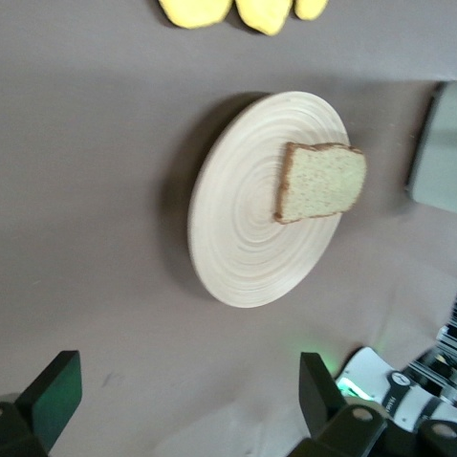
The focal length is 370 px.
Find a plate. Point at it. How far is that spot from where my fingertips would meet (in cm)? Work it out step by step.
Where the fingertips would meet: at (190, 373), depth ≈ 16.4 cm
Plate: at (250, 258), depth ≈ 52.6 cm
Forward = object depth - fingertip depth = 52.6 - 16.4 = 36.2 cm
Right of the fingertips ≈ 6.2 cm
Down from the fingertips ≈ -2.7 cm
Total distance = √(forward² + right² + down²) = √(36.2² + 6.2² + (-2.7)²) = 36.8 cm
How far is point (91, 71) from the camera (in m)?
0.333
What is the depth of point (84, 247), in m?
0.390
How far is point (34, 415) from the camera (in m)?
0.114
